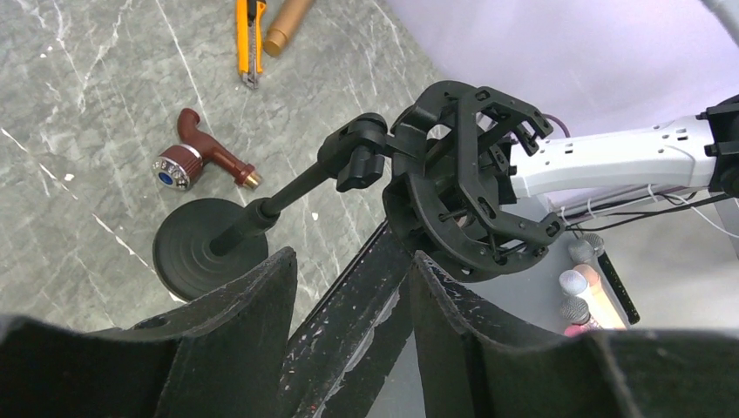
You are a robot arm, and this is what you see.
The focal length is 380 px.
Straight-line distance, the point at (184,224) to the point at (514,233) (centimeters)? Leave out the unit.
31.8
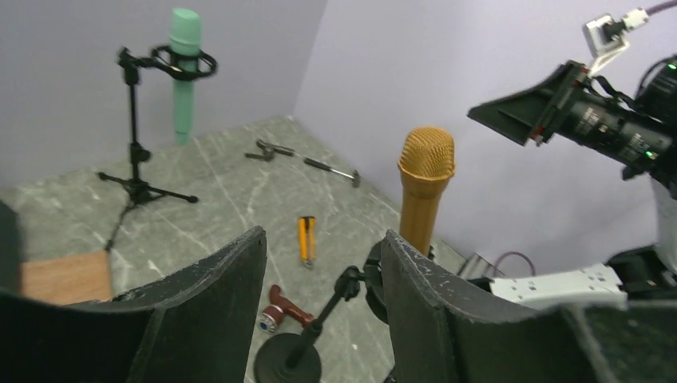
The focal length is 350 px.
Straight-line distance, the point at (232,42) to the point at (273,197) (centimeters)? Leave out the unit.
36.9
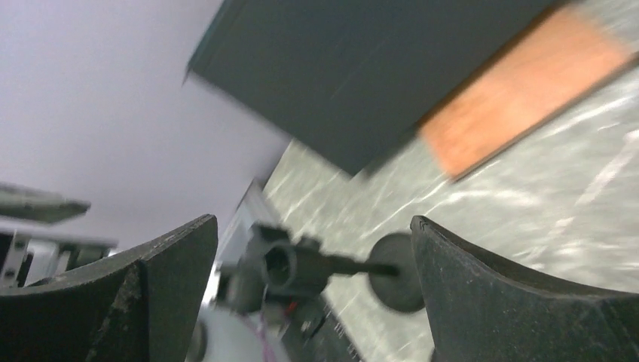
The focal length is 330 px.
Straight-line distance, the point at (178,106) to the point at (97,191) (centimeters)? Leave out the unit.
24.0
